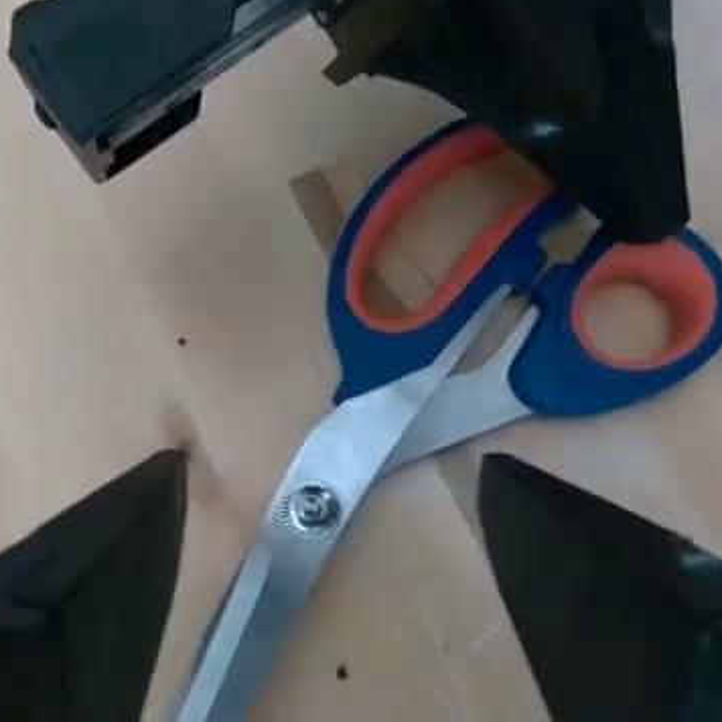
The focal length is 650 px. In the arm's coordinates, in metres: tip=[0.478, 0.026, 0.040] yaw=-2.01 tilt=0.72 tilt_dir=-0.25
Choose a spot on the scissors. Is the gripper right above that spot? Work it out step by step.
Scissors: at (402, 412)
Going straight down, the gripper lands at: (340, 495)
Offset right in the image ≈ 0.014 m
Offset up in the image ≈ 0.018 m
Image right, in the arm's axes = (cos(yaw), sin(yaw)) = (cos(-2.01), sin(-2.01)) = (-0.425, -0.905)
Image up, in the arm's axes = (-sin(yaw), cos(yaw)) = (0.905, -0.425)
Move = offset right × image right + offset up × image up = 0.014 × (-0.425, -0.905) + 0.018 × (0.905, -0.425) = (0.010, -0.020) m
Target = tip + move = (0.478, 0.026) + (0.010, -0.020) = (0.488, 0.006) m
Distance to move = √(0.010² + (-0.020)²) = 0.022 m
Lined up (within 0.02 m)? 0.022 ≥ 0.02, so no
